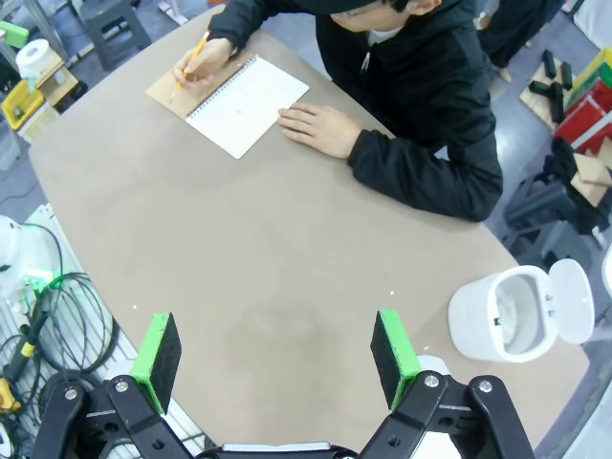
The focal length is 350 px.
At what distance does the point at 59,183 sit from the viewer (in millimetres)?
578

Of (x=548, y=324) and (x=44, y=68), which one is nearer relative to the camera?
(x=548, y=324)

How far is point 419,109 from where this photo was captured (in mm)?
606

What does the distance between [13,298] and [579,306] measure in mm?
1036

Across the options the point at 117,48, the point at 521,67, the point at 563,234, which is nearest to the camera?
the point at 563,234

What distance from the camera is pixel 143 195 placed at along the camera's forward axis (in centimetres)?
57.7

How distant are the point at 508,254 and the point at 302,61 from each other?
1.844 feet

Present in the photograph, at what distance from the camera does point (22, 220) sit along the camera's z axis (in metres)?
1.402

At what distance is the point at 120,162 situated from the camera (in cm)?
59.4

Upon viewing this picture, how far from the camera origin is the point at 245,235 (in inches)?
22.22

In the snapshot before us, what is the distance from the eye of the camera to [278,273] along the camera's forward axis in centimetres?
55.0

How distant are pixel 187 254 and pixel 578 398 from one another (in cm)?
198.7

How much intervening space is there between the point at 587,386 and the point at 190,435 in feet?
6.391

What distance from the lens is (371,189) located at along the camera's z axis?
0.593 metres

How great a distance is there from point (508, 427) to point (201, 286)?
520 mm

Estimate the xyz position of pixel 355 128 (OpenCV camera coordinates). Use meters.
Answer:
(0.085, -0.190, 0.585)

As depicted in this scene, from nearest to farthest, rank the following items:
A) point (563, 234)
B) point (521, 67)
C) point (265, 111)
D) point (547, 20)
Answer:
point (265, 111), point (563, 234), point (547, 20), point (521, 67)

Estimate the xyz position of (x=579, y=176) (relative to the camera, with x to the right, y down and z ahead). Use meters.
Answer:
(1.110, -0.249, 1.093)

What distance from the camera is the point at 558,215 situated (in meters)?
1.262

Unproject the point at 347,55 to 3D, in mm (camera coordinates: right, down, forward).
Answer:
(86, -384, 665)

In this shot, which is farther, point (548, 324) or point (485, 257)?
point (485, 257)

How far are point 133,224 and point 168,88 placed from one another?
29.7 centimetres

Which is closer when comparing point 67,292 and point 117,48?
point 67,292
